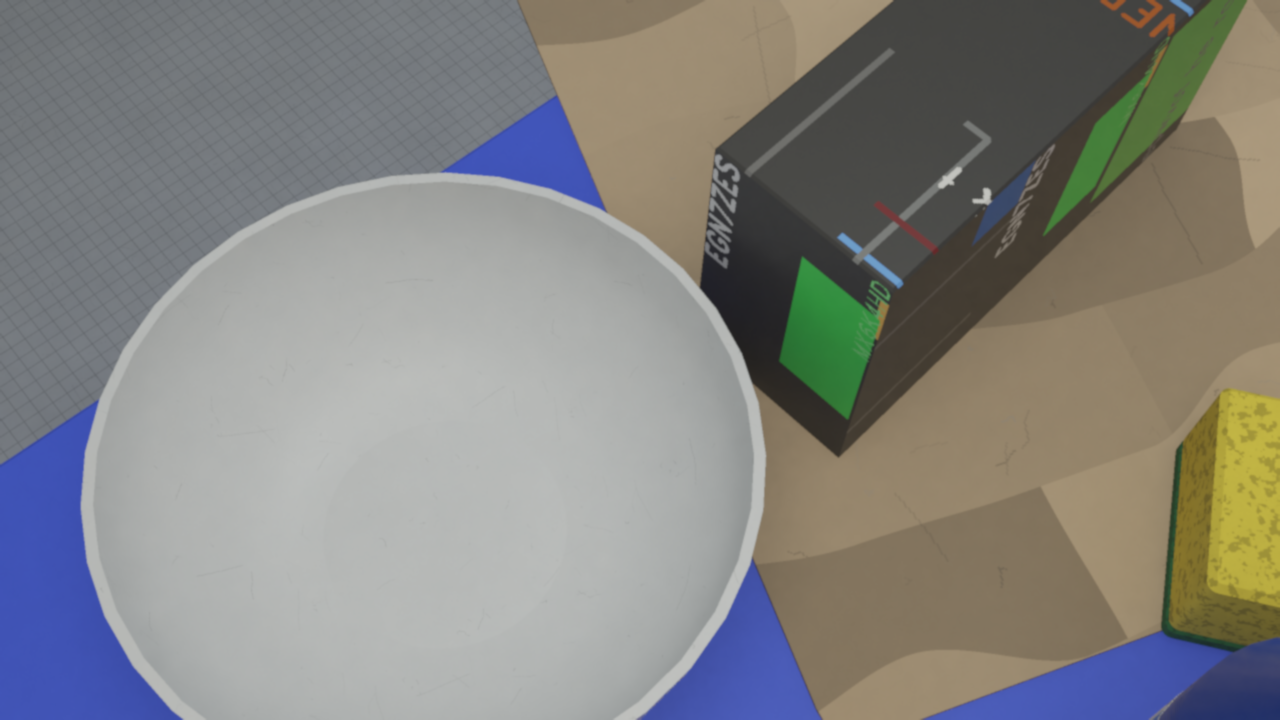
Judging by eye, the box at (932, 183) is 0.390 m from the camera.
distance from the box at (932, 183) to the bowl at (424, 465) is roughly 0.169 m
From the lens, the spot at (900, 61) is about 0.408 m away.
